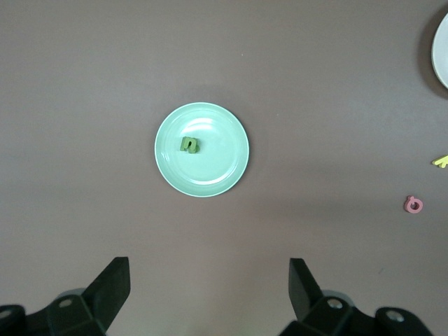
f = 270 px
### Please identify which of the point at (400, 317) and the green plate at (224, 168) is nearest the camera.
the point at (400, 317)

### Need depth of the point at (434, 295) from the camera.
61.6 centimeters

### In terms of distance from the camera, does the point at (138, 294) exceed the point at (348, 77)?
yes

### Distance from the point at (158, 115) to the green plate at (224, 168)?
18.4 centimeters

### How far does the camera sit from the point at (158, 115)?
58.8 centimeters

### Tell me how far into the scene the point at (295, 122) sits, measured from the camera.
57.4 centimeters

